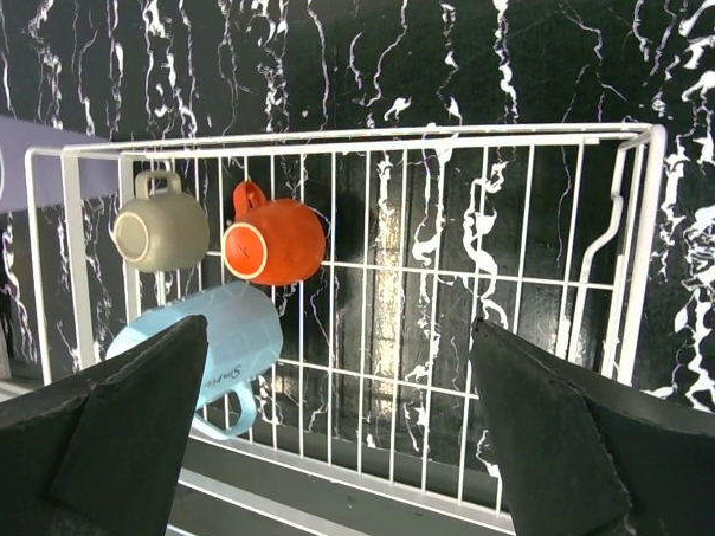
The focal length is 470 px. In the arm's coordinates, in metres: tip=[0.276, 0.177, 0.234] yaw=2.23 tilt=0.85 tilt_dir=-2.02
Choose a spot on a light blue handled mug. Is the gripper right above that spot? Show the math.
Light blue handled mug: pixel (245, 336)
Going straight down, the gripper lands at: (475, 259)
Offset right in the image ≈ -0.142 m
Offset up in the image ≈ -0.052 m
Image right, in the arm's axes = (cos(yaw), sin(yaw)) = (cos(2.23), sin(2.23)) = (-0.612, 0.790)
Image up, in the arm's axes = (-sin(yaw), cos(yaw)) = (-0.790, -0.612)
Move = offset right × image right + offset up × image up = -0.142 × (-0.612, 0.790) + (-0.052) × (-0.790, -0.612) = (0.128, -0.080) m
Goal = tip + move = (0.276, 0.177) + (0.128, -0.080) = (0.404, 0.097) m
Length of the move = √(0.128² + (-0.080)²) = 0.151 m
Lined up (within 0.02 m)? 0.151 ≥ 0.02, so no
